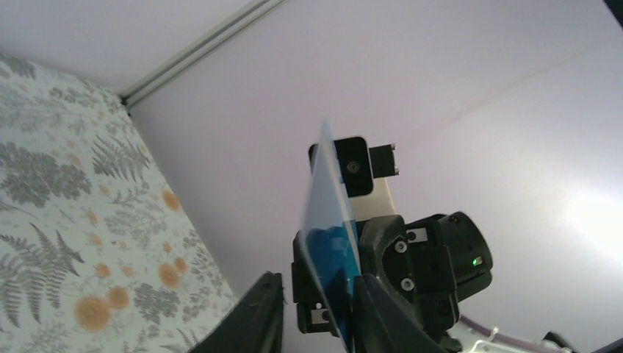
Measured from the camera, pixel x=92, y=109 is 559 millimeters away.
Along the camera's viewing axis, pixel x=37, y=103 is 451 millimeters out.
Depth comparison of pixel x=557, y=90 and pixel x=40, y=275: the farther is pixel x=557, y=90.
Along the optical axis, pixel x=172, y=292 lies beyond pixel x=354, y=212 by 268 millimeters.
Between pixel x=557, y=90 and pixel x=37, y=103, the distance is 918 millimeters.
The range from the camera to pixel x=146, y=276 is 458 millimeters.
